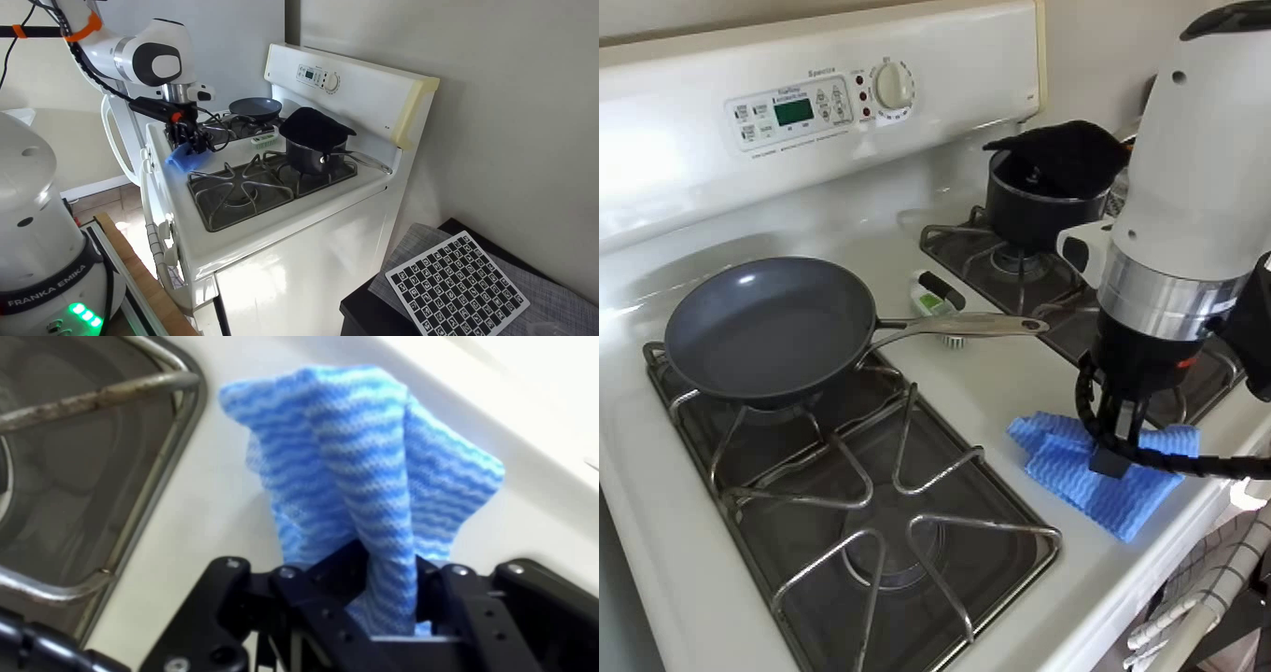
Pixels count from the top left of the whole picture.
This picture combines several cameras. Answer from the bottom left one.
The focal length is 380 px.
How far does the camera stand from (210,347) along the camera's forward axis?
0.162 metres

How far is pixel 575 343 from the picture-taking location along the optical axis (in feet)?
0.608

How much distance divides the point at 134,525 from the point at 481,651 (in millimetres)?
157

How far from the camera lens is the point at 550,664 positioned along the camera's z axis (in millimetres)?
101

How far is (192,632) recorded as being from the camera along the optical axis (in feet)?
0.306

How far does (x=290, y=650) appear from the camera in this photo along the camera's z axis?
11.4cm

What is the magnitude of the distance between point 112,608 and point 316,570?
4.88 inches

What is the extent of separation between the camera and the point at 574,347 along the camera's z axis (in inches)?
7.32

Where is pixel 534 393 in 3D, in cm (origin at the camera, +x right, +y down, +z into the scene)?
(11.5, -5.4, 19.1)

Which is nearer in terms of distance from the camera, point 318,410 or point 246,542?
point 318,410

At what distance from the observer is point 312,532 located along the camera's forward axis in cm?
15.6

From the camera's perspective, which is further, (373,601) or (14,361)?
(14,361)

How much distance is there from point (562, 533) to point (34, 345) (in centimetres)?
27.2

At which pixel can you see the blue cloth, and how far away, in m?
[359,454], 0.122 m

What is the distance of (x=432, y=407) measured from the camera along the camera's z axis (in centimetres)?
17.6

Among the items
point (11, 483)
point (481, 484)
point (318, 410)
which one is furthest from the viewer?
point (11, 483)

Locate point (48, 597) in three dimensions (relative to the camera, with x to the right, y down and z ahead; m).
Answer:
(-0.100, 0.037, 0.150)

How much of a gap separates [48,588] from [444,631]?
0.150 meters
